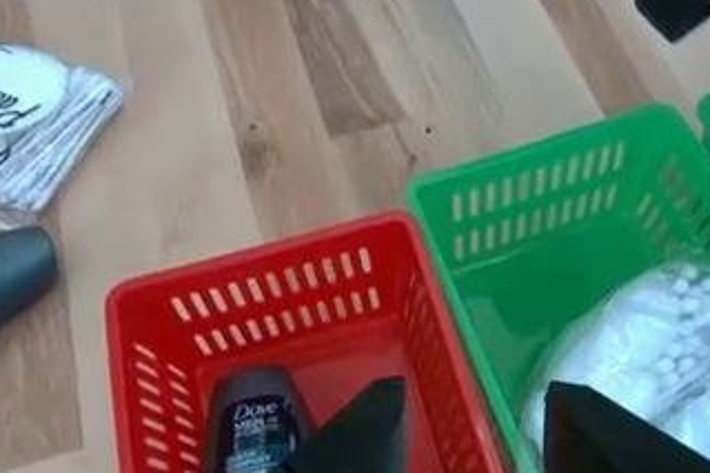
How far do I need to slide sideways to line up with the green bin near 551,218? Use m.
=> right: 0.050
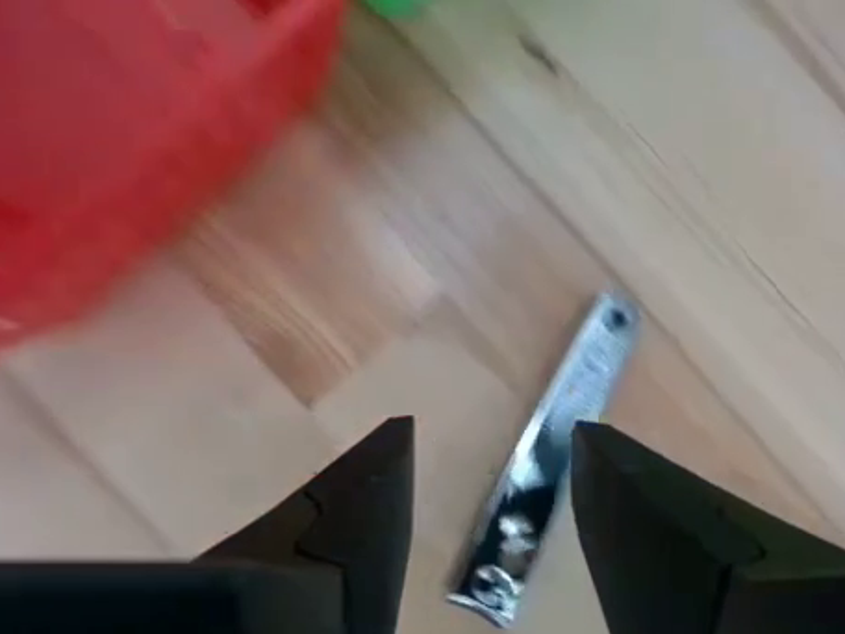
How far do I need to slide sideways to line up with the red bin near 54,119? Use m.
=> left: 0.100
